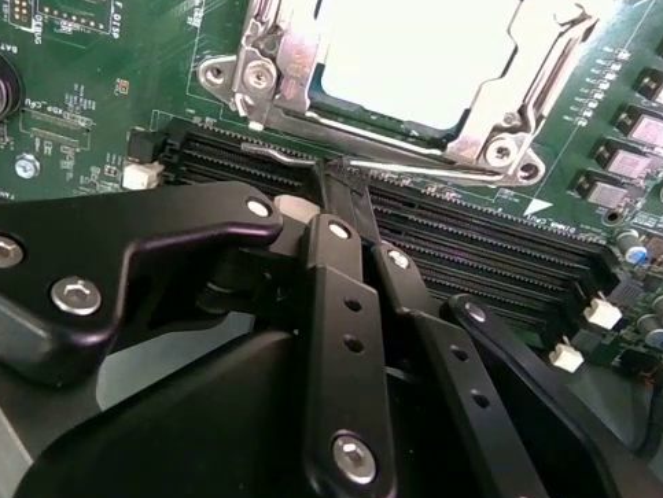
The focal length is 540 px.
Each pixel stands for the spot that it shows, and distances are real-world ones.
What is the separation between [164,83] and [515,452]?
0.13 metres

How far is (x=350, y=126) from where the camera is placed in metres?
0.15

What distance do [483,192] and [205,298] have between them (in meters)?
0.10

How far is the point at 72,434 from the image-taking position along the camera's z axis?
2.38 inches

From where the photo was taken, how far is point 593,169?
16.1 centimetres

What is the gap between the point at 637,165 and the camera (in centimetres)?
15.2

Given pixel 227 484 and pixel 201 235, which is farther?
pixel 201 235

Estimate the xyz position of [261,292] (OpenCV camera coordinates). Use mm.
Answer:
(-15, 9, 113)

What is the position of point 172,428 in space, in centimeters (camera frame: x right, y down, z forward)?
(-1.9, 2.2, 6.5)

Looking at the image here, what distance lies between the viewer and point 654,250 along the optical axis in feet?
0.57

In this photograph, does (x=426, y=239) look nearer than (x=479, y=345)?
No

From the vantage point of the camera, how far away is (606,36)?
0.14 meters

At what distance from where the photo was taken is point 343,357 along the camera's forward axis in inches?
3.17

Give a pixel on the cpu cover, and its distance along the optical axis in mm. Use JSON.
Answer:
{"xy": [282, 17], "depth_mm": 132}

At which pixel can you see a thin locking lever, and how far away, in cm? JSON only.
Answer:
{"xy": [404, 168], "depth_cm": 15.9}

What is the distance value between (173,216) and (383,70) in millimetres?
71

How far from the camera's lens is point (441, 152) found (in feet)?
0.50

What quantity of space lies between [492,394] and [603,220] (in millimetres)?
104
